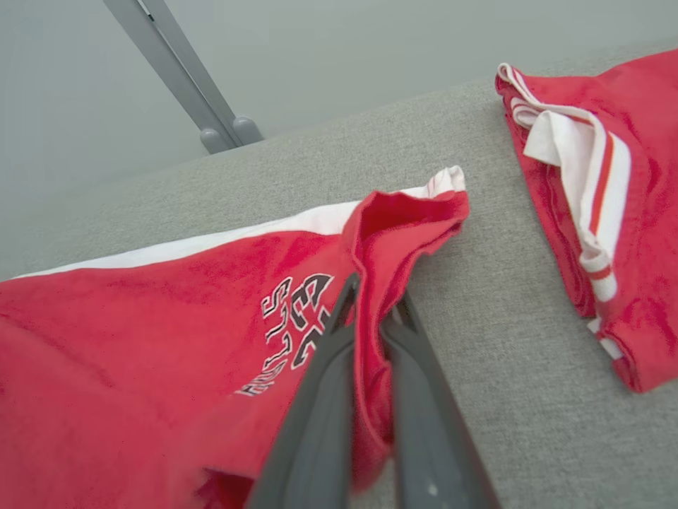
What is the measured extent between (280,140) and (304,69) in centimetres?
31.2

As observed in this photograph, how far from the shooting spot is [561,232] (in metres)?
0.15

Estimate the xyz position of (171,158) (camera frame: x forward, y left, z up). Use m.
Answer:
(0.685, 0.319, 0.185)

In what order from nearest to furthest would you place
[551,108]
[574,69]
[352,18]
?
[551,108]
[574,69]
[352,18]

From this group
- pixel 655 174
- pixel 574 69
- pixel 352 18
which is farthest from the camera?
pixel 352 18

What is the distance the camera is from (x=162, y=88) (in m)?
0.58

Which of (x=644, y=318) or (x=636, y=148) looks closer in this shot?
(x=644, y=318)

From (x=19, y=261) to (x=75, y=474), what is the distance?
0.808 feet

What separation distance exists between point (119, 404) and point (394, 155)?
0.21 meters

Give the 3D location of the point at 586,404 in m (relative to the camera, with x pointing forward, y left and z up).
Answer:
(0.120, -0.090, -0.054)

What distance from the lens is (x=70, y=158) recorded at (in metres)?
0.68

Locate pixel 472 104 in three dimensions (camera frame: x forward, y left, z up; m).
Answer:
(0.251, -0.098, 0.110)

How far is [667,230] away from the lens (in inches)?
4.95

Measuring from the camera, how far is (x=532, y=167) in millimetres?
184

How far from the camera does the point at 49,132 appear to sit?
633mm

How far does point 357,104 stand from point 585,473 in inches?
23.53

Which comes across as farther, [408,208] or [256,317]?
[256,317]

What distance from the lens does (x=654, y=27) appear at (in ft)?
1.63

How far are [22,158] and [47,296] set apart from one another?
66.9cm

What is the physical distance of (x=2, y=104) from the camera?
589 mm

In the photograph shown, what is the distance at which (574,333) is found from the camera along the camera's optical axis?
135mm

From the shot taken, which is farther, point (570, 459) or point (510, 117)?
point (510, 117)
